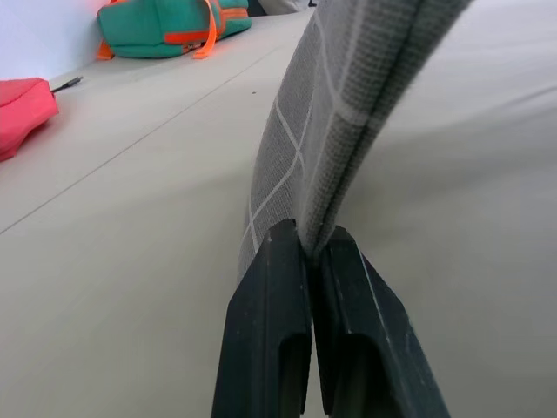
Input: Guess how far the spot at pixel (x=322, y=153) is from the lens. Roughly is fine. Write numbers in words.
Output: Sixty-two millimetres
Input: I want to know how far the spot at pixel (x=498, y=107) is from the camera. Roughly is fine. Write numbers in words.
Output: Two hundred forty-eight millimetres
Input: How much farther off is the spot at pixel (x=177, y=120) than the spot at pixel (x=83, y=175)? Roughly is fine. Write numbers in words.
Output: Sixty-three millimetres
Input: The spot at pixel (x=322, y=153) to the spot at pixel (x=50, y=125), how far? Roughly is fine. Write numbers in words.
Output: Four hundred thirty-seven millimetres
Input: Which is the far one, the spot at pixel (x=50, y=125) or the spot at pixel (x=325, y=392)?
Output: The spot at pixel (x=50, y=125)
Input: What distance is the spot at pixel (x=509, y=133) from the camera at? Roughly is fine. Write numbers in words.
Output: Two hundred seventeen millimetres
